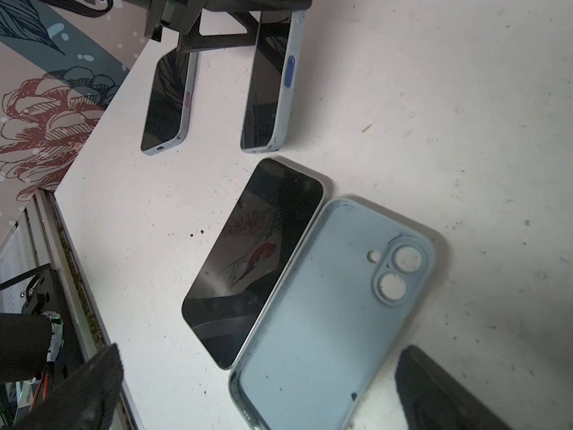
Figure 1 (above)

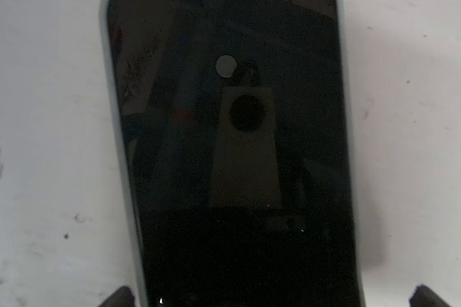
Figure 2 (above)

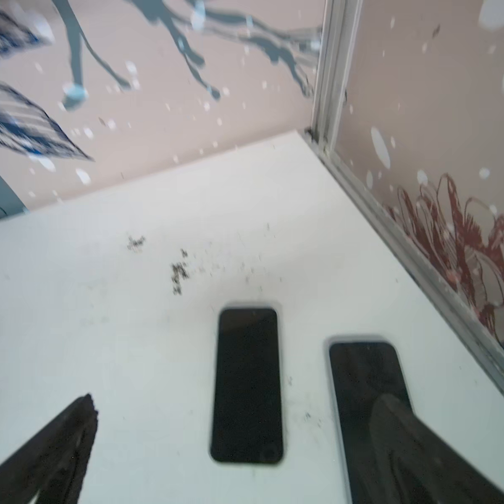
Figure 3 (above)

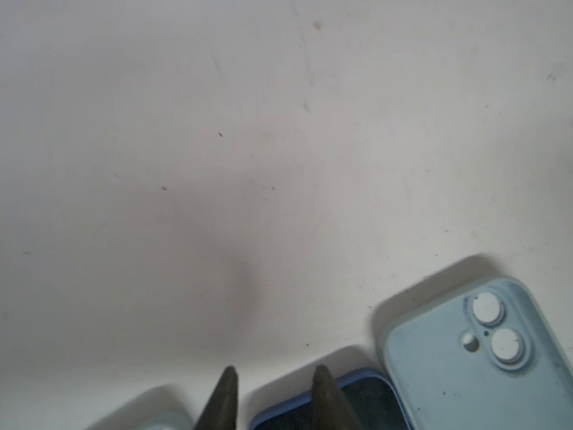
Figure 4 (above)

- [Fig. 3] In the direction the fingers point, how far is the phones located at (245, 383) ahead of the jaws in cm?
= 15.0
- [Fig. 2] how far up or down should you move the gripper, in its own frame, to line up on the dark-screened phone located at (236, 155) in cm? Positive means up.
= 4.4
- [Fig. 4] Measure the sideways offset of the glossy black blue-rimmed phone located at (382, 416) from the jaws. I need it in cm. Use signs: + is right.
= 5.2
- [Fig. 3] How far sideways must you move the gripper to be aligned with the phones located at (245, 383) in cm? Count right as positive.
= 1.4
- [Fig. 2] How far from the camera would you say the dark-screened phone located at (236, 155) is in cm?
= 8.9
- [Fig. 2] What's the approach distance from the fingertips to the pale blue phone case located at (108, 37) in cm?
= 2.5
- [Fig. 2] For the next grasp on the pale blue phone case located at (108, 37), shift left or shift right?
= left
